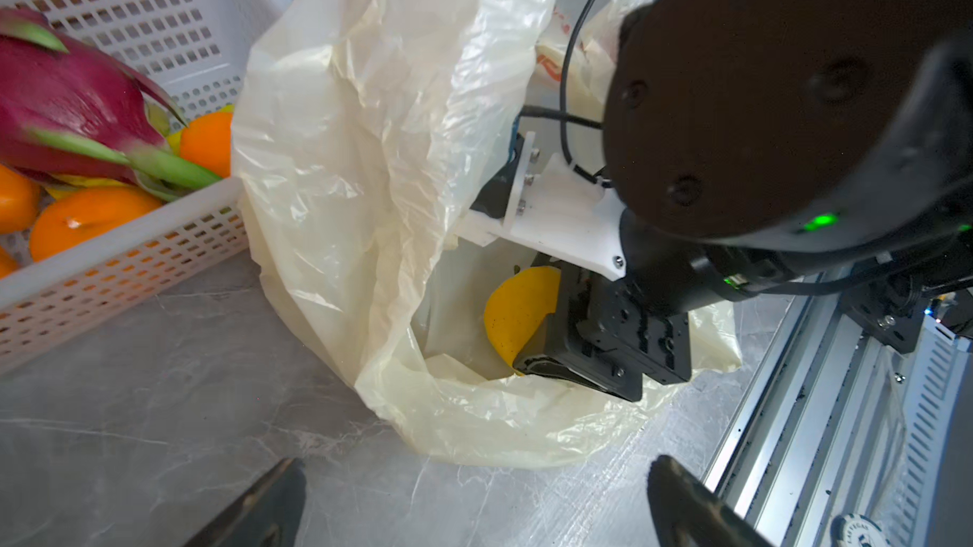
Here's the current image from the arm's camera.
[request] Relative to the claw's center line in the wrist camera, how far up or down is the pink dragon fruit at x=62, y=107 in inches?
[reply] up by 3
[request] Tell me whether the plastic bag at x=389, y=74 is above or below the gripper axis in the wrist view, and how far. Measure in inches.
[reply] up by 4
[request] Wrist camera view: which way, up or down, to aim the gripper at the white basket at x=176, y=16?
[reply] up
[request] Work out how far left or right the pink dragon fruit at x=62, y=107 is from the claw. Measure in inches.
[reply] left by 9
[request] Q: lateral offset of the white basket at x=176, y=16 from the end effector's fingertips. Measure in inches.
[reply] left by 11
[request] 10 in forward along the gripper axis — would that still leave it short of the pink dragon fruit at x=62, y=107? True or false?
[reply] False.
